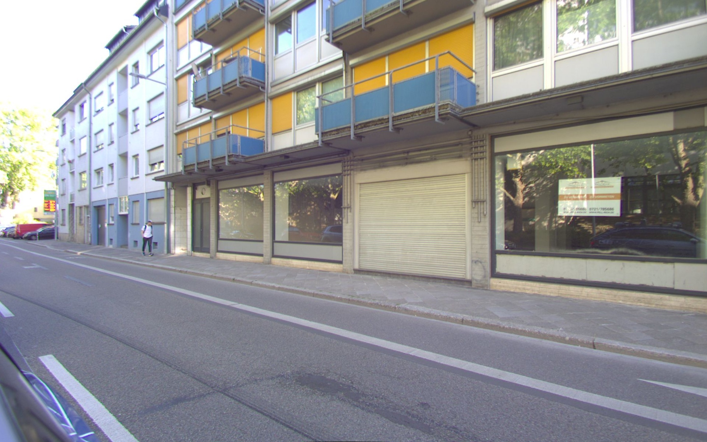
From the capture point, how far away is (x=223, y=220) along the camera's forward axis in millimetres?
16364

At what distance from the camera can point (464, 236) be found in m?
8.59

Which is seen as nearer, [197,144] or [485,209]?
[485,209]

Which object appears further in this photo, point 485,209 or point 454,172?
point 454,172

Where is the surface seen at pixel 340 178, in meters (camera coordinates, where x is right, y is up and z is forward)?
(-0.27, 1.33, 12.06)

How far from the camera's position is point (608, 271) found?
6751mm

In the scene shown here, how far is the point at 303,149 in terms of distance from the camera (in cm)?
1073

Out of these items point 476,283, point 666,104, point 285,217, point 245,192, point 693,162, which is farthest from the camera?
point 245,192

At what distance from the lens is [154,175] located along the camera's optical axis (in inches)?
807

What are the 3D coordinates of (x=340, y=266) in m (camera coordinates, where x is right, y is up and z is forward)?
(-0.22, -1.38, 11.14)

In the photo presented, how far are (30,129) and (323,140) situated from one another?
9684 cm

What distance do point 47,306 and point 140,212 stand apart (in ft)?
53.5

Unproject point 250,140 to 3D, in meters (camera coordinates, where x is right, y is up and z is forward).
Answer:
(-3.49, 2.74, 13.09)

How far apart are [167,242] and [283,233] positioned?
8820mm

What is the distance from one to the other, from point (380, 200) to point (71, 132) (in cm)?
3706

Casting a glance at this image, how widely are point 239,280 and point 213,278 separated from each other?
1444mm

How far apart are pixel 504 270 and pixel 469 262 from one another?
0.79 m

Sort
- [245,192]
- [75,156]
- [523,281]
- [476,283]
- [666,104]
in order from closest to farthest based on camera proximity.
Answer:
[666,104], [523,281], [476,283], [245,192], [75,156]

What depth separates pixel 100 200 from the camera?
2747 cm

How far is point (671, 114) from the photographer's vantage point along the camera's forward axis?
616 cm

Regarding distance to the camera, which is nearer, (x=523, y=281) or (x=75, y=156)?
(x=523, y=281)

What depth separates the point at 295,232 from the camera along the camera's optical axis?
19.5 metres

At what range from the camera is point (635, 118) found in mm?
6476
